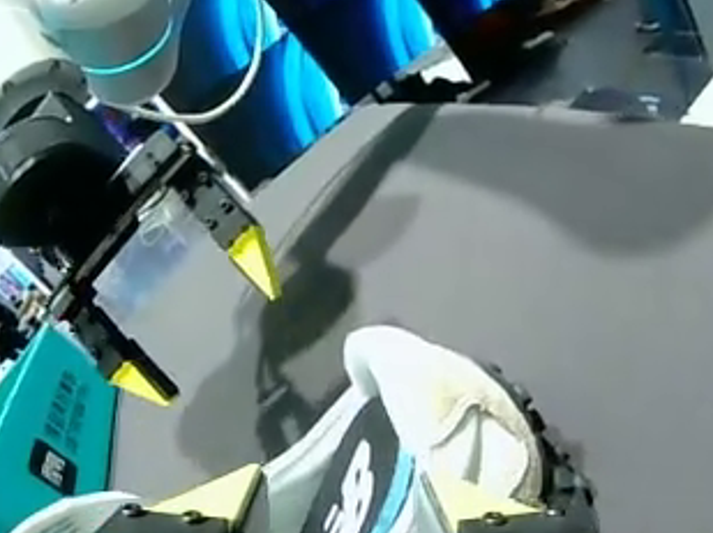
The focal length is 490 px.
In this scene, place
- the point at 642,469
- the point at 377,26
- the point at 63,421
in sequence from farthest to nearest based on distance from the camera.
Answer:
the point at 377,26, the point at 63,421, the point at 642,469

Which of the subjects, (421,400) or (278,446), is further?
(278,446)

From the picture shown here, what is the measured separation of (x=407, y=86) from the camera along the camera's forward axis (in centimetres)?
284.9

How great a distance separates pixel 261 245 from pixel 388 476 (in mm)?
147

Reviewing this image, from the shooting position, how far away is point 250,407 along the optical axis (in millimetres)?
393

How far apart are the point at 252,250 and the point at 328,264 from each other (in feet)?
0.820

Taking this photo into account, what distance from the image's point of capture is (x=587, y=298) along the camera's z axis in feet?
0.850

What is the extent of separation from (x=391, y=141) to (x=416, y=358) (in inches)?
21.43

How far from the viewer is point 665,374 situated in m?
0.193

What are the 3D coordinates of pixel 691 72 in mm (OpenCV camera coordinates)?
(1434, -859, 1627)

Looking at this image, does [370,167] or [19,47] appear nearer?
[19,47]

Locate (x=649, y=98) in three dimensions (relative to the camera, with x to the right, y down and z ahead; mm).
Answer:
(1215, -719, 1690)

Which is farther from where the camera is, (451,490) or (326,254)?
(326,254)

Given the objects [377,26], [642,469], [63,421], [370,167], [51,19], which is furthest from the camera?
[377,26]

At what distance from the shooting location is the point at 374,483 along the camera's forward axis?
147 millimetres

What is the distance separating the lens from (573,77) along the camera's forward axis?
2.198 metres

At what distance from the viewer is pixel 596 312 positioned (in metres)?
0.247

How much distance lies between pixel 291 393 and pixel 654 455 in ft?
0.885

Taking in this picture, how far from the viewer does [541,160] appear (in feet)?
1.285

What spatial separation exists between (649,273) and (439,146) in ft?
1.120

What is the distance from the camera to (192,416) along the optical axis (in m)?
0.441

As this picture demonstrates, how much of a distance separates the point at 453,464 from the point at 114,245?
0.230 metres

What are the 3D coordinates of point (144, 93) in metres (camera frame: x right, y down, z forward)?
(-0.196, -0.162, 0.404)
